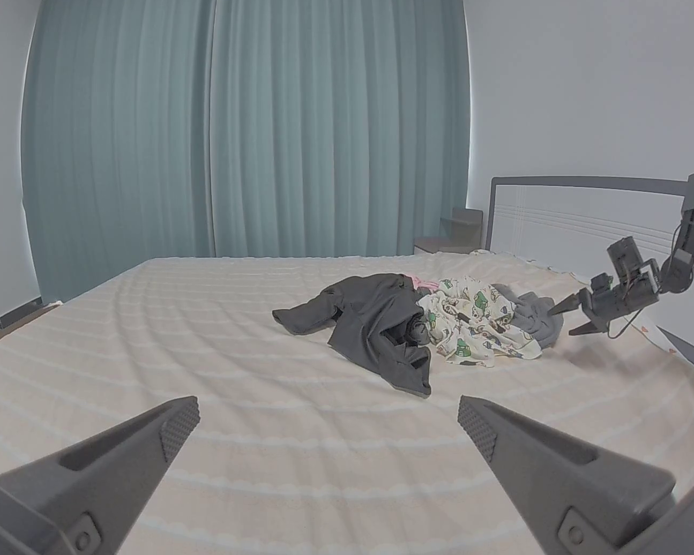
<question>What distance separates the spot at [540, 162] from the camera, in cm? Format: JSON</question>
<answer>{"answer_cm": 111.1}</answer>
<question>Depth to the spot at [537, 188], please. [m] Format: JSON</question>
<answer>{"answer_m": 1.122}</answer>
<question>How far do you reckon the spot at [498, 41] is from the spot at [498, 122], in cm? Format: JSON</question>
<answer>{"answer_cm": 50.6}</answer>
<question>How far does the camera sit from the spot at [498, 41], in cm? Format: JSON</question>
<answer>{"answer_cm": 118.0}</answer>
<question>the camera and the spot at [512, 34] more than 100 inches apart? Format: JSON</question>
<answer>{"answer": false}</answer>
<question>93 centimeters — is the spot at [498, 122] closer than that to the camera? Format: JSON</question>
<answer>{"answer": false}</answer>
